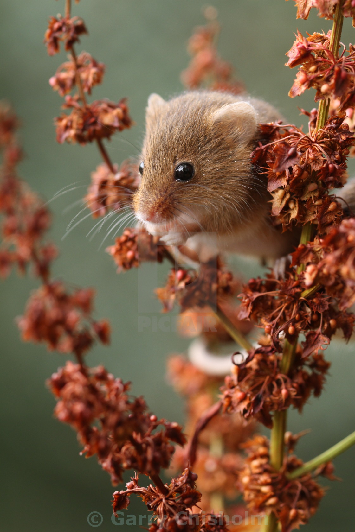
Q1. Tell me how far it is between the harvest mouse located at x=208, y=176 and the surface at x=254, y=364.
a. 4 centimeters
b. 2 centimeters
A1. a

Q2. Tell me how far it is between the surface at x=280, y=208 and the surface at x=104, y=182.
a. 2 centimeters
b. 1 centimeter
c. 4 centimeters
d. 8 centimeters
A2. c

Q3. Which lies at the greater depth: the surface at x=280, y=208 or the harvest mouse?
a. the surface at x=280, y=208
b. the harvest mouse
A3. b

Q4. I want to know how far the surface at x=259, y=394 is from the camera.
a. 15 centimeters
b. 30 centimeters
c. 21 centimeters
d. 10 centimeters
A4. d

